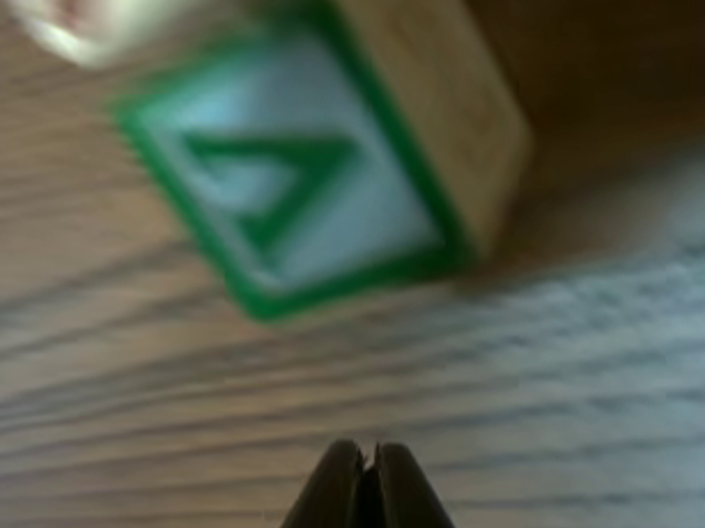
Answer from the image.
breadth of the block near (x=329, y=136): 4 cm
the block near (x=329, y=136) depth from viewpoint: 7 cm
